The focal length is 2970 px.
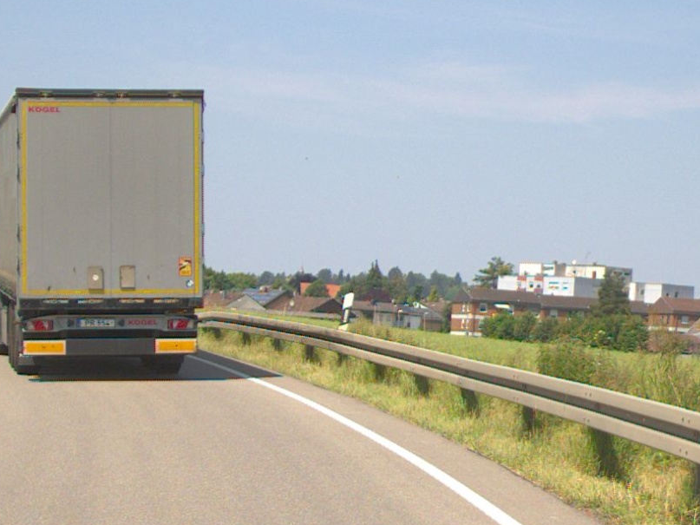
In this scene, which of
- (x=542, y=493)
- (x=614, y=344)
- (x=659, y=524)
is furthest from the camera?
(x=614, y=344)

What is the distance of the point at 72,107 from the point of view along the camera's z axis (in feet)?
130

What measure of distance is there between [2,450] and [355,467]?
3.91 metres

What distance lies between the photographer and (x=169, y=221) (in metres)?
39.8

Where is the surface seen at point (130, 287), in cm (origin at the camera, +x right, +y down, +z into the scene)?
(-293, 34, 3978)

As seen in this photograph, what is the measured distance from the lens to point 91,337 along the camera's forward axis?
39783 mm

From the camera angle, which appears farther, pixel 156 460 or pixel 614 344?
pixel 614 344

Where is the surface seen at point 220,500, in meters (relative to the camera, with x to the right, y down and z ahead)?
(-0.88, 1.61, 20.19)

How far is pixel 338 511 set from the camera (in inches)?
760

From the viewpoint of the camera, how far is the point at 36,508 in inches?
766

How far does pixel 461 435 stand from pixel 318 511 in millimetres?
8588

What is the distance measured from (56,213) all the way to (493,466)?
1695cm

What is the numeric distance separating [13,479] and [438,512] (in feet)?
13.9

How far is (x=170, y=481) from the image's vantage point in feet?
72.3

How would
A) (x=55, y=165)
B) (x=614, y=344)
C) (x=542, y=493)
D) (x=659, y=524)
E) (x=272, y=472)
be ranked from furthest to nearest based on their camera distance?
(x=55, y=165) → (x=614, y=344) → (x=272, y=472) → (x=542, y=493) → (x=659, y=524)

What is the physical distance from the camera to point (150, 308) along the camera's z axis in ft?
142

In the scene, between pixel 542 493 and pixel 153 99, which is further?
pixel 153 99

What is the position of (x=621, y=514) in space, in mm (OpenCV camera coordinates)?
(1734, 1598, 18970)

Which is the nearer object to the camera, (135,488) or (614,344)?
(135,488)

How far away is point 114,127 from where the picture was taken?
3966 cm

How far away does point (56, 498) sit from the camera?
2027cm

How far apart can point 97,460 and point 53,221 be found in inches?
614

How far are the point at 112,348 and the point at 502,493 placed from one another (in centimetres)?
1958
